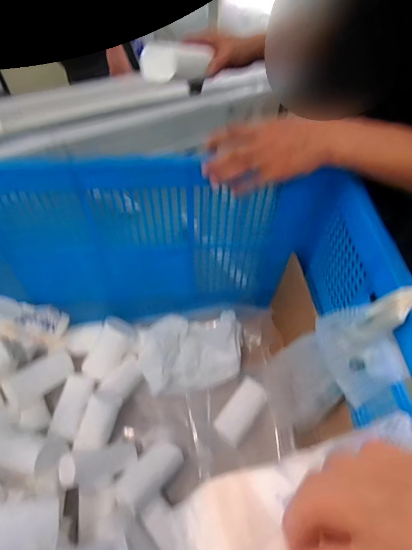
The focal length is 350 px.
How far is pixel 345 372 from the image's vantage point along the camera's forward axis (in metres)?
0.42

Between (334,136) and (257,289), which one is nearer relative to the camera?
(334,136)

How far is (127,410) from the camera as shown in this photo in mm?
785

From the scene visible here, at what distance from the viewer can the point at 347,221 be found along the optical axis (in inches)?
19.12

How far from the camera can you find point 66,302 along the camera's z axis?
758 mm

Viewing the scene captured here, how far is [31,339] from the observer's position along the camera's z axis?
0.72 m

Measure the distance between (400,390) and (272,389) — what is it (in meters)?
0.33

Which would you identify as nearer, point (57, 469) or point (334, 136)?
point (334, 136)

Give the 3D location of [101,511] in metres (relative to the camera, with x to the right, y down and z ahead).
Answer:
(-0.185, 0.415, 0.615)

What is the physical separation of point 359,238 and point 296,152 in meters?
0.14

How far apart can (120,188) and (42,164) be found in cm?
10.8

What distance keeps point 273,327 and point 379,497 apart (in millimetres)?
690

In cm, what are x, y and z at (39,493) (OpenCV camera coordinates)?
(-28.6, 37.6, 60.1)

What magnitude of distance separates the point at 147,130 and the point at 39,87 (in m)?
1.17

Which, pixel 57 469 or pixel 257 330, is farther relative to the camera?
pixel 257 330

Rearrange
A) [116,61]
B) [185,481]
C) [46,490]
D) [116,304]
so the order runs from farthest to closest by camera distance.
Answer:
[116,61]
[116,304]
[185,481]
[46,490]

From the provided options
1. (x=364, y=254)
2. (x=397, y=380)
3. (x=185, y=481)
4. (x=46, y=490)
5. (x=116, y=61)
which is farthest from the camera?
(x=116, y=61)

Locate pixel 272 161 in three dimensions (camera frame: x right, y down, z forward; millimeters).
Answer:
(88, -149, 460)

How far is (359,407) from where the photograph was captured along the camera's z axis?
16.14 inches

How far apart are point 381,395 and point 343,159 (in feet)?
0.94

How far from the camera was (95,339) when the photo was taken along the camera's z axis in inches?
30.77

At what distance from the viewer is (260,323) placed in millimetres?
823

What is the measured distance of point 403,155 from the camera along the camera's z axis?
1.324ft
